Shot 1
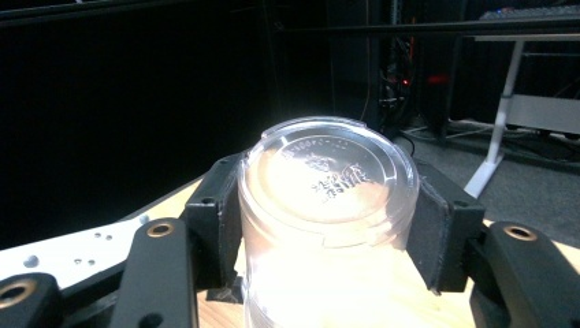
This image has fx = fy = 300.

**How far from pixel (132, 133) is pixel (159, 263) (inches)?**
45.2 inches

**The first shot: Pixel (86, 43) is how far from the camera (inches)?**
35.7 inches

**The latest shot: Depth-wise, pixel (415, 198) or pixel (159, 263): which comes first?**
Pixel (159, 263)

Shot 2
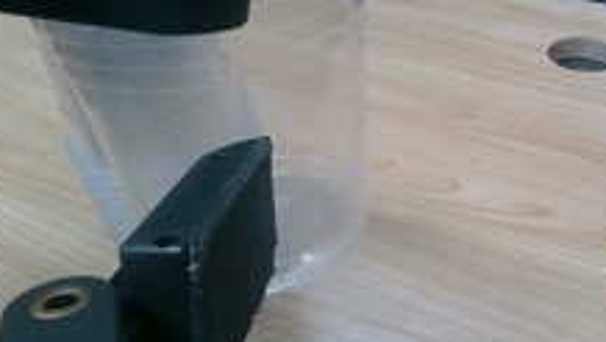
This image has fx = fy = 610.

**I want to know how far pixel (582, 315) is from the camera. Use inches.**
9.8 inches

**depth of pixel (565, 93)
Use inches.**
14.7 inches

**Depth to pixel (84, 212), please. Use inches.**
14.0 inches

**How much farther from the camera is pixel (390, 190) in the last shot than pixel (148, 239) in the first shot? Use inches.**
10.3 inches

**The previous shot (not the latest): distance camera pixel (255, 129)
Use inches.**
60.8 inches

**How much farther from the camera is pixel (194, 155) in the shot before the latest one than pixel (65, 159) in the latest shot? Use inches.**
34.9 inches

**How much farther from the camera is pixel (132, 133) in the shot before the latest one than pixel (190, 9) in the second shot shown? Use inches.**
38.9 inches

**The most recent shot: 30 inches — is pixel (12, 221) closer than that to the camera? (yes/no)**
Yes

